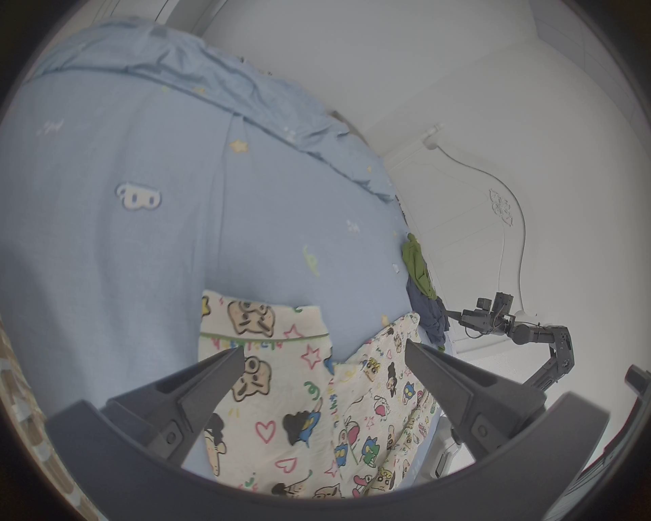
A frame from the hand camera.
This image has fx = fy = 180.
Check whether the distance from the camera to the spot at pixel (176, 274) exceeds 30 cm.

no

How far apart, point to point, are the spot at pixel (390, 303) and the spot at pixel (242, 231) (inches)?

about 14.8 in

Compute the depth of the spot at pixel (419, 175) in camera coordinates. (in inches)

about 40.6 in

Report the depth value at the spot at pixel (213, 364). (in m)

about 0.065 m

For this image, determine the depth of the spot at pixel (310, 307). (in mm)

about 216 mm

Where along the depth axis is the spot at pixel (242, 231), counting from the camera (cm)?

about 20.7 cm

